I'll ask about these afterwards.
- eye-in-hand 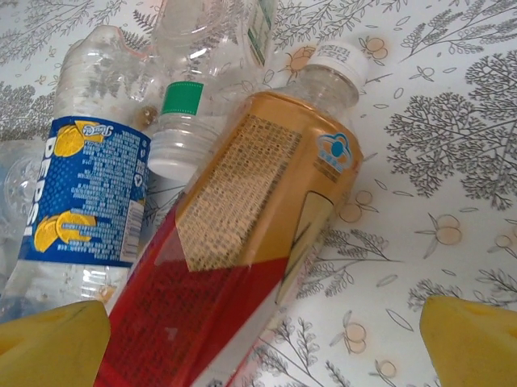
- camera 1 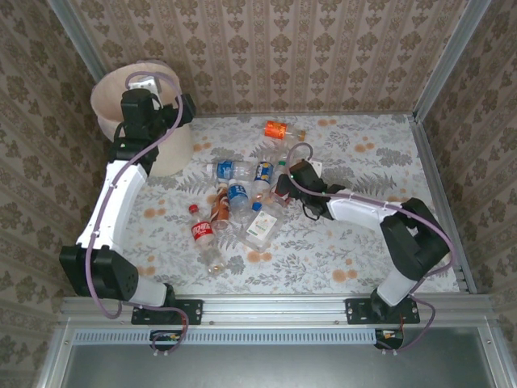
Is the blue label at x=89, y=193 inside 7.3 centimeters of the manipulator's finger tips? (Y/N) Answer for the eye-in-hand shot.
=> N
